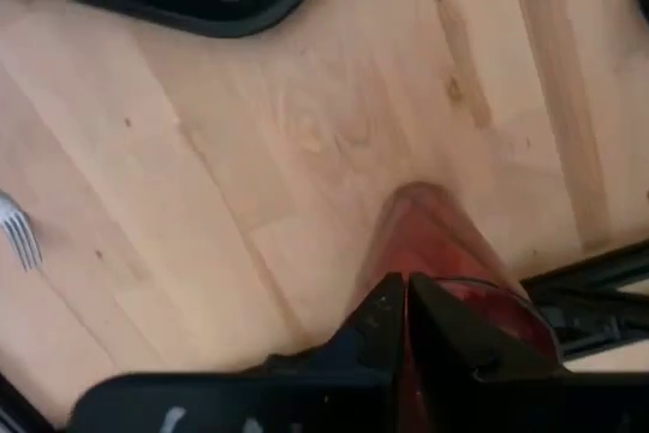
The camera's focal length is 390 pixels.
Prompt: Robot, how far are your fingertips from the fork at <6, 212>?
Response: 357 mm

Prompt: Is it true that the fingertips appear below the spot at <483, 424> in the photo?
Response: no

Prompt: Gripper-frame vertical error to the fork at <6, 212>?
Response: 41 mm down

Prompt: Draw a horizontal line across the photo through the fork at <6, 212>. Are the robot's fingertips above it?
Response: no

